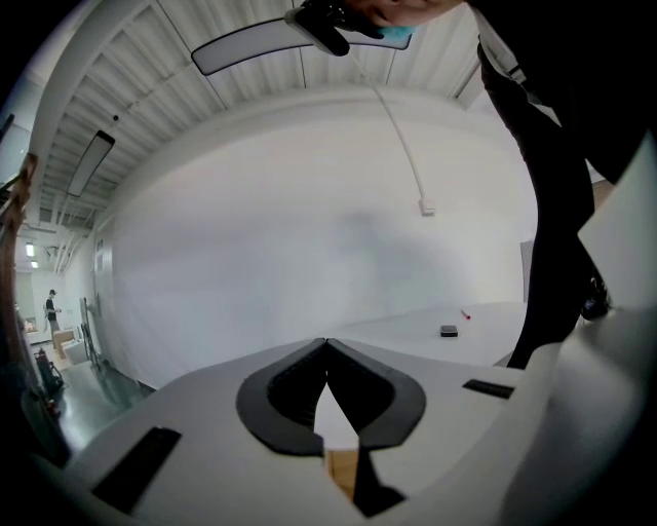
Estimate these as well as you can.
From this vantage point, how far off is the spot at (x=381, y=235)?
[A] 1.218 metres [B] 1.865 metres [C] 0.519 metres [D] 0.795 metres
D
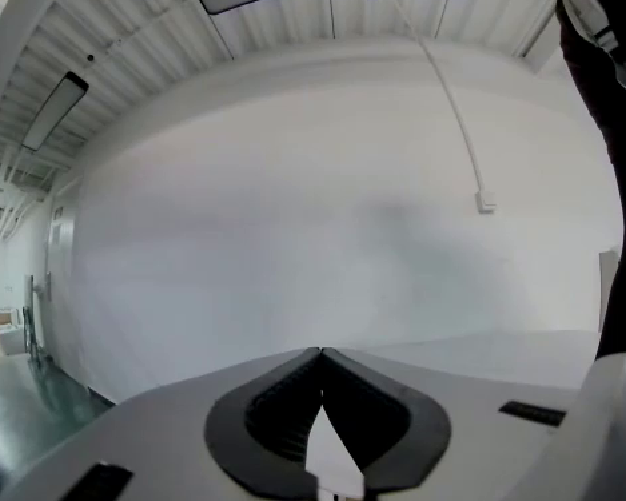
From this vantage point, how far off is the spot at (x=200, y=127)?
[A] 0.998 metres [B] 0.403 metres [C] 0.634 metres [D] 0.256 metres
A
